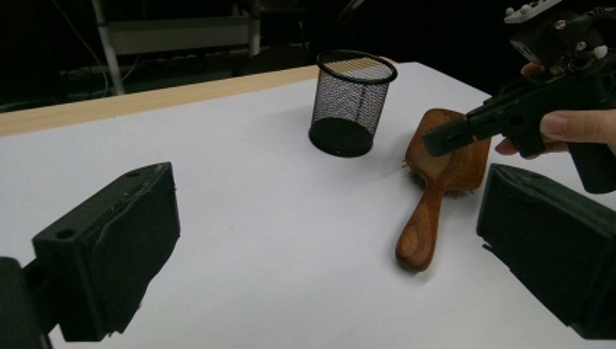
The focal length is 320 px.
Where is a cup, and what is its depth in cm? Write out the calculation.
Location: (347, 124)
Endpoints: (347, 155), (358, 51)
Apparent size = √((358 - 347)² + (155 - 51)²) = 105 px
Real size ≈ 12.6 cm
Distance = focal length × real size / apparent size = 320 × 12.6 / 105 = 38.4 cm
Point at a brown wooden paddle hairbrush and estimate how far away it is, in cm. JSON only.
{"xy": [449, 172], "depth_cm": 31.6}
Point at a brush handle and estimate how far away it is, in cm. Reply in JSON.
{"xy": [416, 243], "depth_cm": 25.8}
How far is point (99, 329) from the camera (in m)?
0.062
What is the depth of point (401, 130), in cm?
44.7
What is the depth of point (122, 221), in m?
0.067
